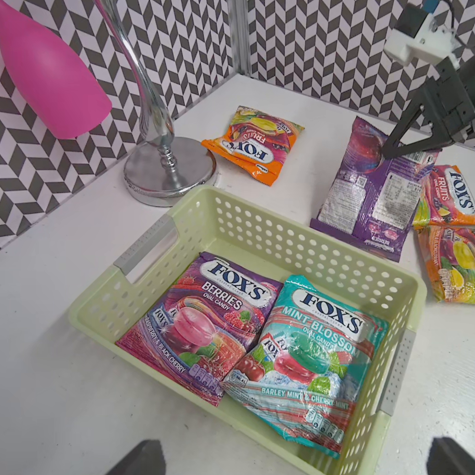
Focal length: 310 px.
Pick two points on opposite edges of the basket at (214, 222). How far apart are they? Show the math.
True size ≈ 29.5 cm
Opposite edges: (139, 238), (397, 396)
Size in the image = √((397 - 139)² + (396 - 238)²) = 303 px
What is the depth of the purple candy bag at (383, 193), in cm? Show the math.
True size ≈ 11.6 cm
Opposite edges: (336, 173), (416, 207)
Size in the image = √((416 - 336)² + (207 - 173)²) = 87 px
Depth = focal length × true size / size in the image = 310 × 11.6 / 87 = 41.3 cm
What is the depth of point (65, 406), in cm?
32.2
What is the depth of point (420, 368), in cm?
35.3
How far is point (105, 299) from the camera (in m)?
0.323
